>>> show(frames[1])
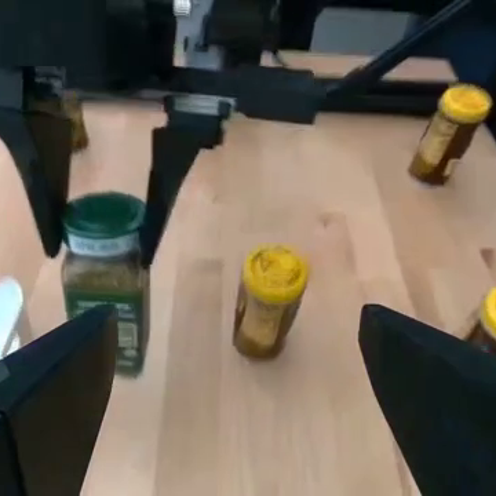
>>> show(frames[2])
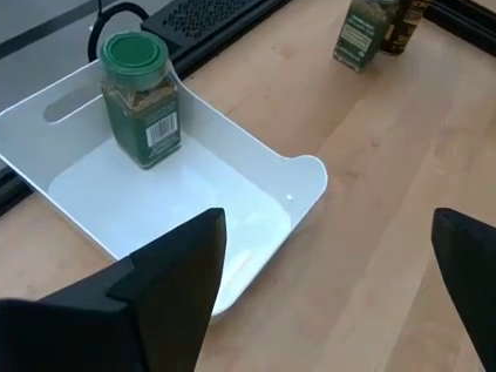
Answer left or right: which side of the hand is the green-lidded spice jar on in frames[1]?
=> left
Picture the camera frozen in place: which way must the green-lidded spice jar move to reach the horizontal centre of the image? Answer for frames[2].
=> left
